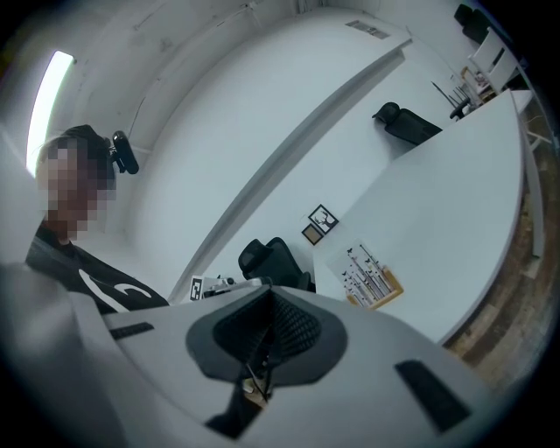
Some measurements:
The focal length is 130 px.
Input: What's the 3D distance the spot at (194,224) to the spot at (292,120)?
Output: 1270 millimeters
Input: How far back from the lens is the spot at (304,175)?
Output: 1035 millimeters
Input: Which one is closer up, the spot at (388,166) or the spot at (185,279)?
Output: the spot at (388,166)
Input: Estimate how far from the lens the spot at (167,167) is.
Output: 1205 millimeters
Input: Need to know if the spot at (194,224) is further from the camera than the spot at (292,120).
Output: yes
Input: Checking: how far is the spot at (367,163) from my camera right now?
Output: 900 millimeters
